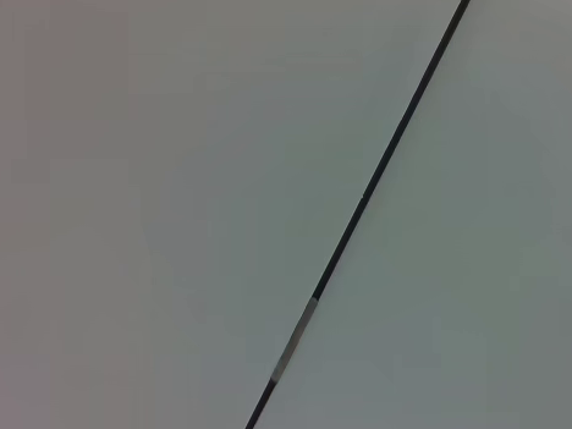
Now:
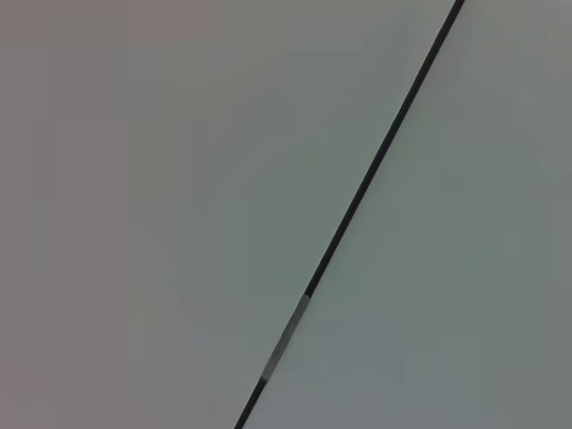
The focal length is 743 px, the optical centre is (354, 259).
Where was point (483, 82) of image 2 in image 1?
[487, 84]
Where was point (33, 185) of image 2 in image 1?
[44, 191]
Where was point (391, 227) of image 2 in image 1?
[398, 229]
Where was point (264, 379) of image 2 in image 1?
[274, 381]
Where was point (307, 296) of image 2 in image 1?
[315, 298]
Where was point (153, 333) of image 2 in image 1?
[163, 336]
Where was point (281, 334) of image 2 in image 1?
[290, 336]
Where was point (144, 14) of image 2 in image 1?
[151, 21]
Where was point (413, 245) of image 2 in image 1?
[420, 246]
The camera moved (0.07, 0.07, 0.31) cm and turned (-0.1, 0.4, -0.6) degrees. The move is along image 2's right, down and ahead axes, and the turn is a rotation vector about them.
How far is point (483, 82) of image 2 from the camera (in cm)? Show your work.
Match in image 1: (487, 84)
Lens distortion: small
With the camera's turn undone = (487, 84) rotated by (0.1, -0.4, 0.6) degrees = (484, 84)
Parallax in y = 84 - 82 = 2 px, too small to triangulate
Depth ≈ 36.8 cm
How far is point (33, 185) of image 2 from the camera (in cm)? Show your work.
Match in image 1: (44, 191)
Lens distortion: small
With the camera's turn undone = (44, 191) rotated by (0.1, -0.4, 0.6) degrees = (39, 186)
Parallax in x = 39 - 33 = 6 px, too small to triangulate
Depth ≈ 35.4 cm
